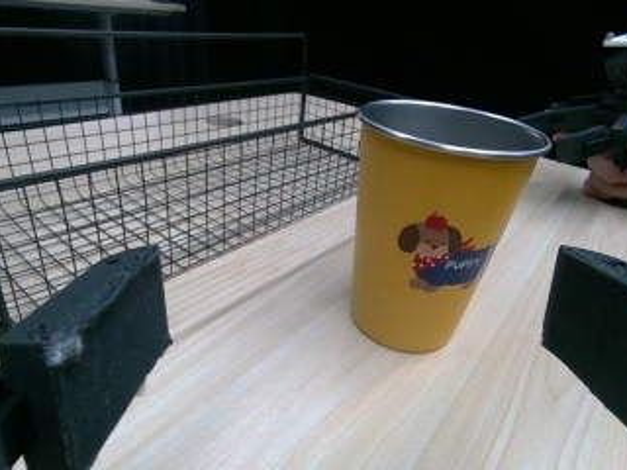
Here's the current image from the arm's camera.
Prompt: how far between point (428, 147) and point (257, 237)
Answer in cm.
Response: roughly 17.7 centimeters

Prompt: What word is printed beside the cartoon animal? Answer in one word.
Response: Puppy

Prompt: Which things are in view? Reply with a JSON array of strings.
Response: ["cup", "wire basket", "wooden surface", "gripper jaws"]

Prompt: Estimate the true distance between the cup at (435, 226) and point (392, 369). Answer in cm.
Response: roughly 7.9 centimeters

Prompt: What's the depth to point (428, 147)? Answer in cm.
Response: roughly 15.6 centimeters

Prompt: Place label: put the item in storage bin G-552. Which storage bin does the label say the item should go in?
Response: Bin G-552

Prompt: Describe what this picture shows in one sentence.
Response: A yellow cup with a cartoon dog on it stands on a light wooden surface next to a black wire basket, with dark gripper jaws on either side.

